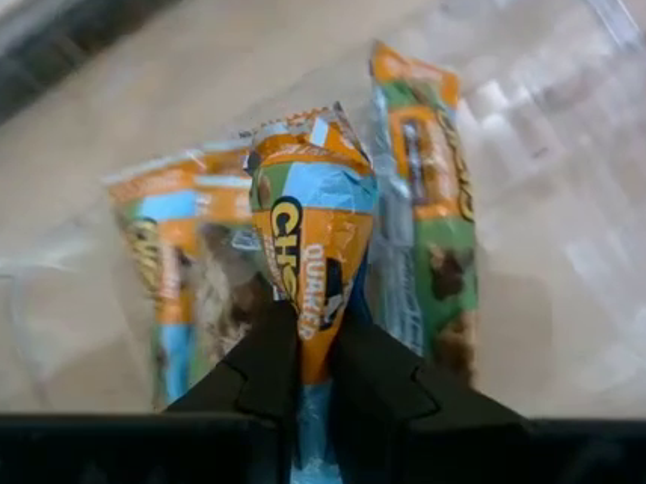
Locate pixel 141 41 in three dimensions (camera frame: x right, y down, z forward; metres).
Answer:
(-0.066, -0.073, 0.171)

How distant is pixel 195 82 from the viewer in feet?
0.557

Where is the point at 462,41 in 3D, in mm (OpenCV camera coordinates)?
(45, -65, 163)

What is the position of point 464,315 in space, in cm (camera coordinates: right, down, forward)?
(3.3, 1.8, 12.2)

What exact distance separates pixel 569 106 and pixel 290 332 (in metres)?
0.125

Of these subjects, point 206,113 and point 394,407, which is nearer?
point 394,407

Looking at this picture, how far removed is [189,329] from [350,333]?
6.8cm

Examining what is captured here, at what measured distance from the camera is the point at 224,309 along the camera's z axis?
13.5 cm

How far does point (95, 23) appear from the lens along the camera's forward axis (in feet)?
0.538

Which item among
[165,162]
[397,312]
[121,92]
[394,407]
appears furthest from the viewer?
[121,92]

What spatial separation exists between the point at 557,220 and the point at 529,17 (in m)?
0.065

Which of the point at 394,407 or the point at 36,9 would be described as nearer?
the point at 394,407

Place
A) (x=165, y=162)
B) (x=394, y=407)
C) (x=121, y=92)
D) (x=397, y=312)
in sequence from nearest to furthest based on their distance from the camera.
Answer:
(x=394, y=407) → (x=397, y=312) → (x=165, y=162) → (x=121, y=92)

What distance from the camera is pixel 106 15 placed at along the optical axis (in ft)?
0.538

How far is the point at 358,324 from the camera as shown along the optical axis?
0.299 ft

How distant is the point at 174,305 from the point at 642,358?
0.466ft

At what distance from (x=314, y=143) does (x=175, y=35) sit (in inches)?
4.23

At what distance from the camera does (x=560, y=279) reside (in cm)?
16.0

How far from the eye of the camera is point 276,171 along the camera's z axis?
0.304 feet

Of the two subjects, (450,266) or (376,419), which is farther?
(450,266)

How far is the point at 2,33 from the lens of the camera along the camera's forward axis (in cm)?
15.5

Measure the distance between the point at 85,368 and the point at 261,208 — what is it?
0.404 feet

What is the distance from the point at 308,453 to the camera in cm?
8.7
